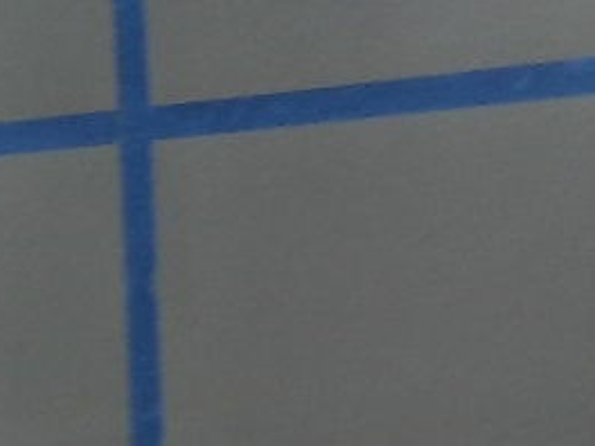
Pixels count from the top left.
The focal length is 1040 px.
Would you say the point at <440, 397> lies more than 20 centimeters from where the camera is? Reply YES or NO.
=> YES
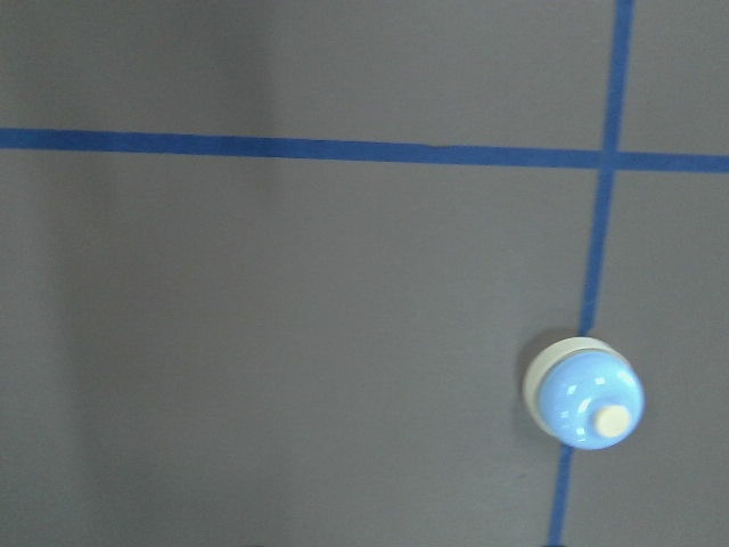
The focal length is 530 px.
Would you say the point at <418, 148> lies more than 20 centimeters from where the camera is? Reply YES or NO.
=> YES
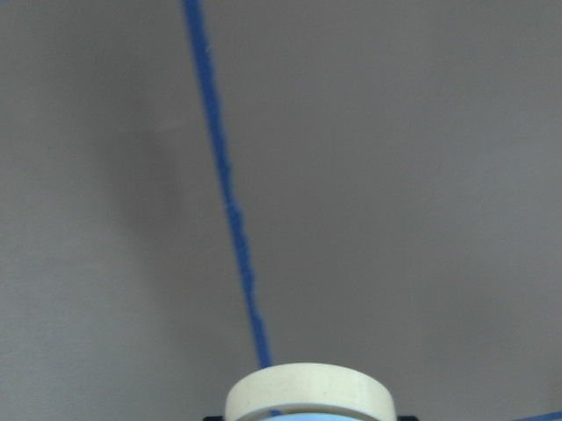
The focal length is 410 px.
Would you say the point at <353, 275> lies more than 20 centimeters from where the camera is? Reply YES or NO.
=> YES
